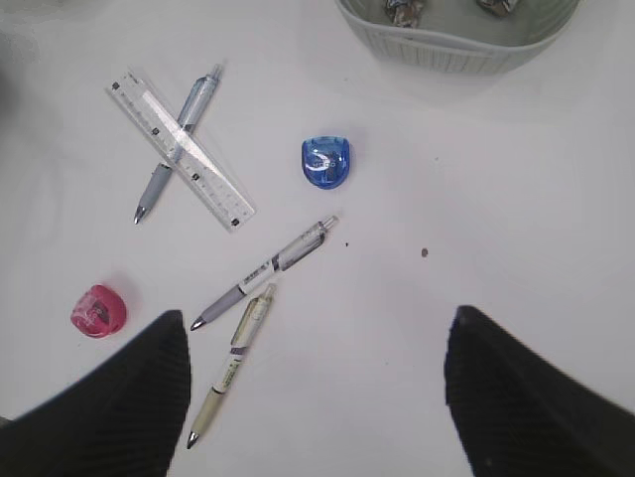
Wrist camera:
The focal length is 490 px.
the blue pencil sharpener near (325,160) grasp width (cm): 3.7
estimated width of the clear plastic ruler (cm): 3.0
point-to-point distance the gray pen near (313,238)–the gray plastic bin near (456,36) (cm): 18.9
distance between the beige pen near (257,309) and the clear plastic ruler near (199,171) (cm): 12.5
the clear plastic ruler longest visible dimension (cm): 16.8
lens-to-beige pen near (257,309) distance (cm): 38.8
